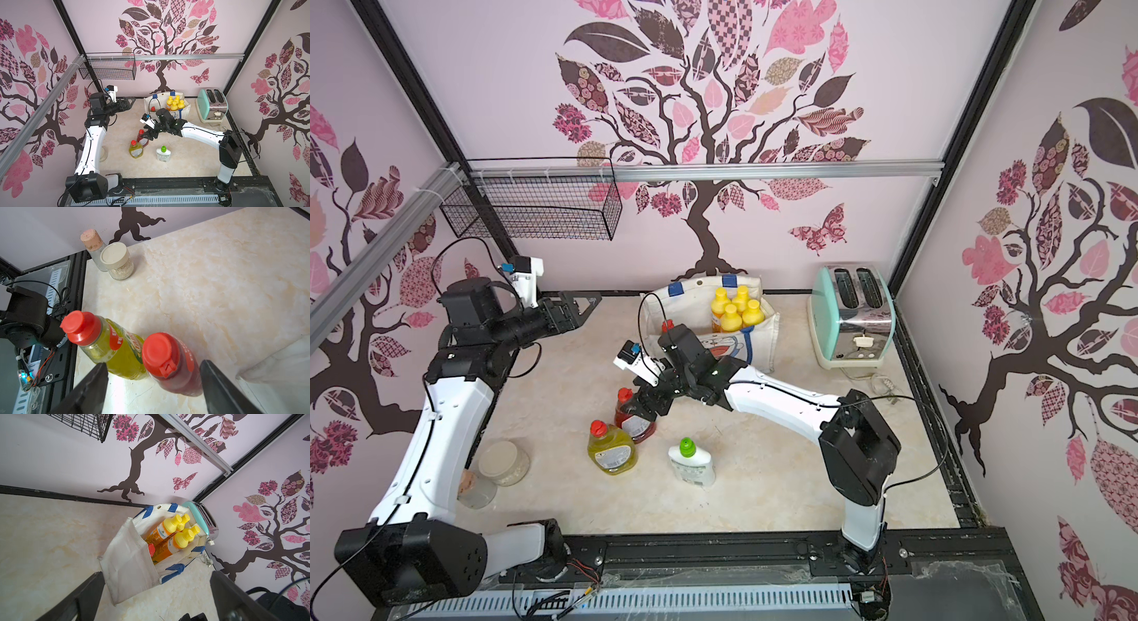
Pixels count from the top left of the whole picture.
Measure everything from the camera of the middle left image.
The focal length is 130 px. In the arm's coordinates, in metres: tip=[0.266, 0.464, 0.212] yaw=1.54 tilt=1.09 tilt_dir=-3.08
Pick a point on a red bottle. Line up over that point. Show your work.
Red bottle: pixel (174, 365)
Spot straight below the gripper: (154, 369)
Offset right in the picture: about 0.014 m
Offset up in the picture: about 0.001 m
Picture right, in the arm's axes = (cos(yaw), sin(yaw)) = (cos(1.54), sin(1.54)) = (0.031, 1.000)
Picture up, in the arm's axes = (-sin(yaw), cos(yaw)) = (-1.000, 0.031)
Move = offset right * picture right + offset up * picture up = 0.014 * (0.031, 1.000) + 0.001 * (-1.000, 0.031) = (-0.001, 0.014) m
Target = tip + move = (0.266, 0.464) + (-0.001, 0.014) = (0.265, 0.478) m
Distance to move = sqrt((-0.001)^2 + 0.014^2) = 0.014 m
Lined up to begin with (within 0.02 m)? 0.014 < 0.02, so yes
